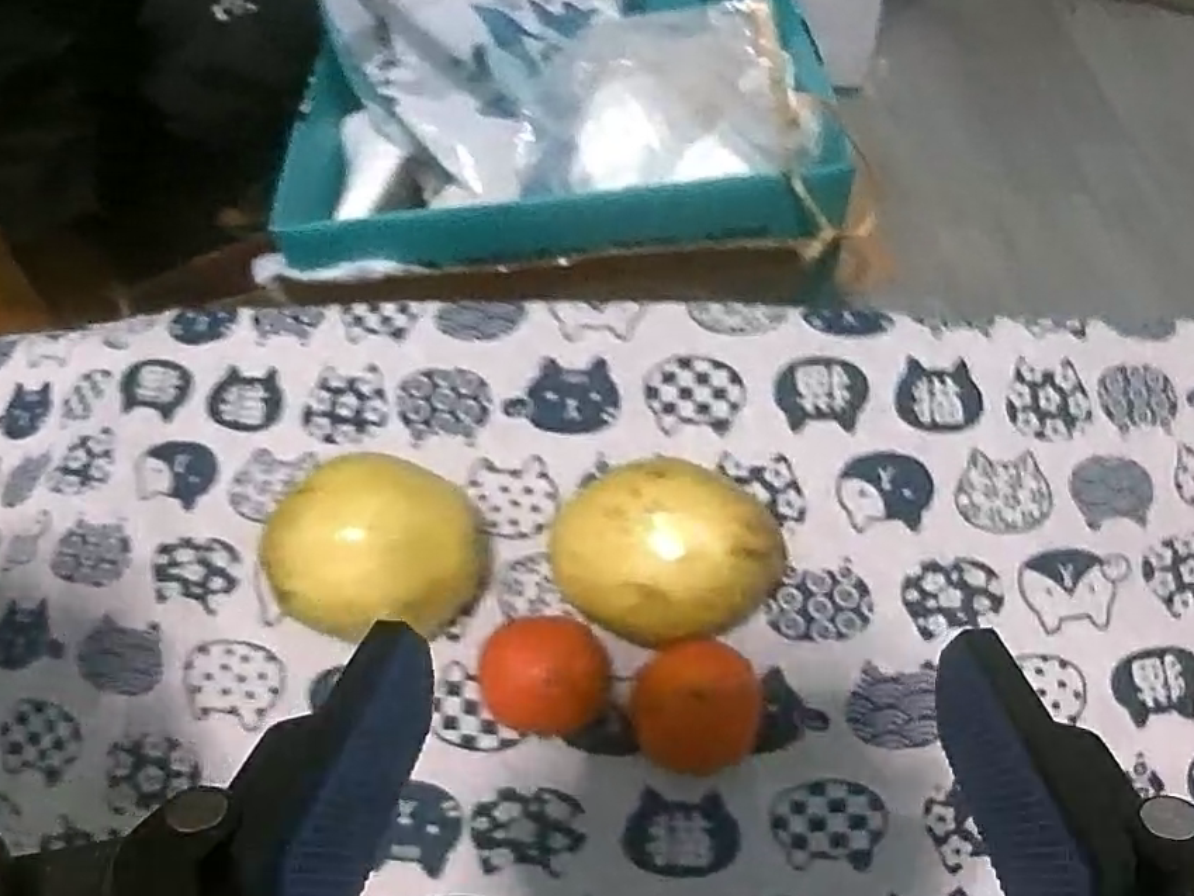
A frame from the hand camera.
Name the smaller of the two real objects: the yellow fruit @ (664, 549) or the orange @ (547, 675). The orange
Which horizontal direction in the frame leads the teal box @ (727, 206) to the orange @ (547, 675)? Left
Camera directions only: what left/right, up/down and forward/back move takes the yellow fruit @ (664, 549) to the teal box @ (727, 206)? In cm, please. 3.3 cm to the right, then 16.4 cm up, then 20.9 cm forward
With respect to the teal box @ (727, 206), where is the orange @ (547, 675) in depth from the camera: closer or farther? Closer
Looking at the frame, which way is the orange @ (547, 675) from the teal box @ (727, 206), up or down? Down
